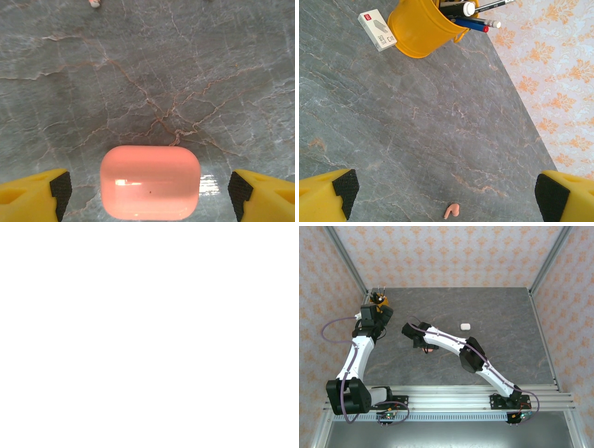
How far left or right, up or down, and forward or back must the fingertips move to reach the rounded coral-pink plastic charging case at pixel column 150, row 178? Right 0.0 centimeters, down 0.7 centimeters and forward 0.6 centimeters.
